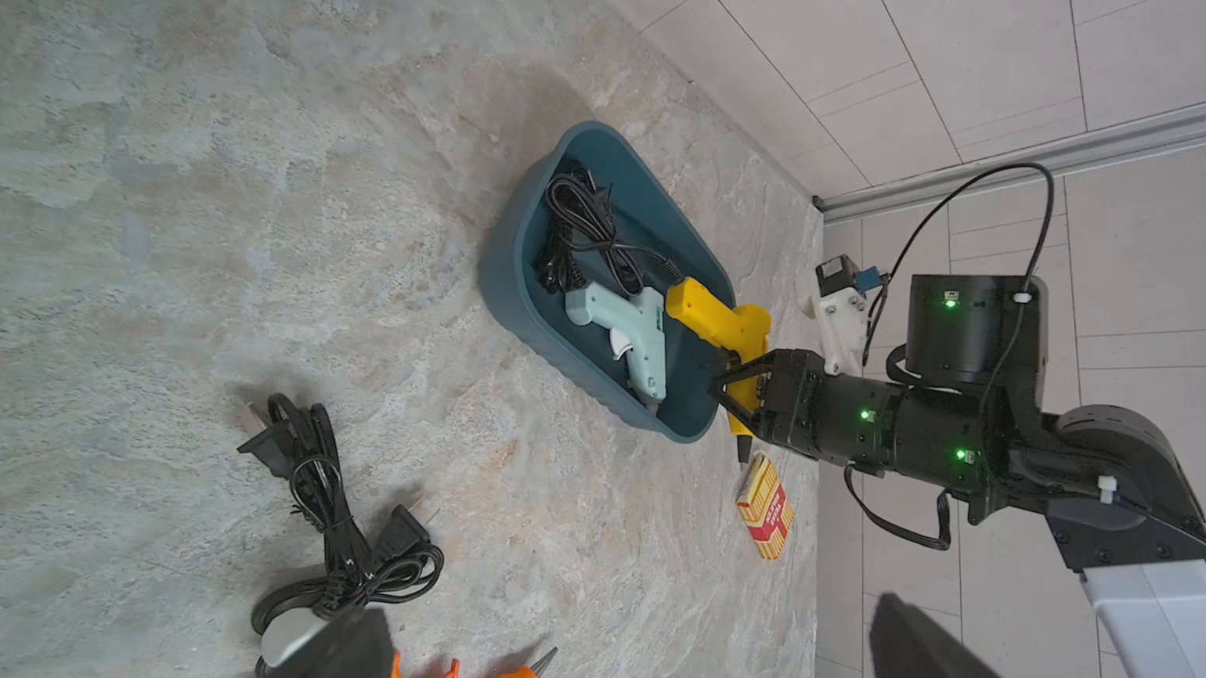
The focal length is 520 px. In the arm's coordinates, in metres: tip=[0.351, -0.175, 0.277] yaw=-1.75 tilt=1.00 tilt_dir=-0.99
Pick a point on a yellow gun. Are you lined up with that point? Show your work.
Yellow gun: pixel (716, 320)
Going straight down, the gripper lands at: (246, 490)
Offset right in the image: about 0.308 m
Offset up in the image: about 0.109 m
Image right, in the arm's axes = (cos(yaw), sin(yaw)) = (cos(-1.75), sin(-1.75)) = (-0.178, -0.984)
Image up, in the arm's axes = (-sin(yaw), cos(yaw)) = (0.984, -0.178)
Move = offset right * image right + offset up * image up = 0.308 * (-0.178, -0.984) + 0.109 * (0.984, -0.178) = (0.052, -0.322) m
New position = tip + move = (0.351, -0.175) + (0.052, -0.322) = (0.403, -0.497) m
Length of the move = sqrt(0.052^2 + (-0.322)^2) = 0.326 m
Lined up (within 0.02 m)? 0.326 >= 0.02, so no
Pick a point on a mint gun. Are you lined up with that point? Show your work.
Mint gun: pixel (629, 328)
Going straight down, the gripper lands at: (246, 490)
Offset right in the image: about 0.254 m
Offset up in the image: about 0.102 m
Image right, in the arm's axes = (cos(yaw), sin(yaw)) = (cos(-1.75), sin(-1.75)) = (-0.178, -0.984)
Image up, in the arm's axes = (-sin(yaw), cos(yaw)) = (0.984, -0.178)
Move = offset right * image right + offset up * image up = 0.254 * (-0.178, -0.984) + 0.102 * (0.984, -0.178) = (0.055, -0.268) m
New position = tip + move = (0.351, -0.175) + (0.055, -0.268) = (0.406, -0.443) m
Length of the move = sqrt(0.055^2 + (-0.268)^2) = 0.274 m
Lined up (within 0.02 m)? 0.274 >= 0.02, so no
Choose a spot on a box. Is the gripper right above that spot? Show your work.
Box: pixel (509, 275)
Going straight down, the gripper lands at: (246, 490)
Offset right in the image: about 0.121 m
Offset up in the image: about 0.118 m
Image right, in the arm's axes = (cos(yaw), sin(yaw)) = (cos(-1.75), sin(-1.75)) = (-0.178, -0.984)
Image up, in the arm's axes = (-sin(yaw), cos(yaw)) = (0.984, -0.178)
Move = offset right * image right + offset up * image up = 0.121 * (-0.178, -0.984) + 0.118 * (0.984, -0.178) = (0.095, -0.140) m
New position = tip + move = (0.351, -0.175) + (0.095, -0.140) = (0.446, -0.315) m
Length of the move = sqrt(0.095^2 + (-0.140)^2) = 0.169 m
Lined up (within 0.02 m)? 0.169 >= 0.02, so no
